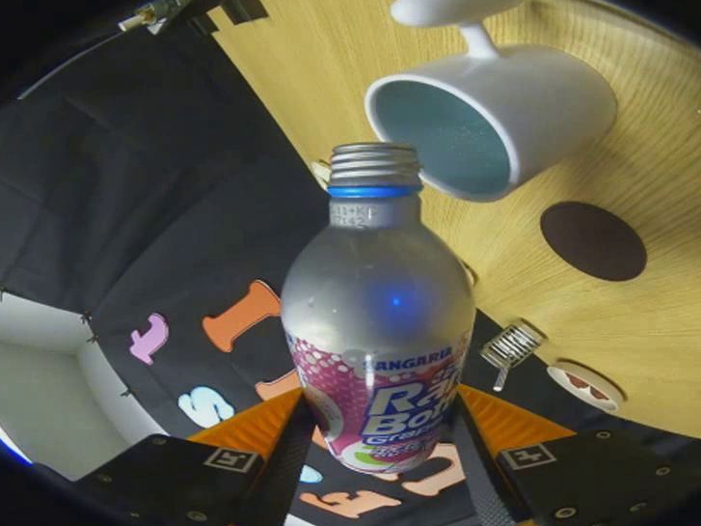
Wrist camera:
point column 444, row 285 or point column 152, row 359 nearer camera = Point column 444, row 285
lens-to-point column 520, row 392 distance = 26 in
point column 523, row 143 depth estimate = 3 in
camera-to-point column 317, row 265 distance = 4 in
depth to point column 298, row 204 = 33 in
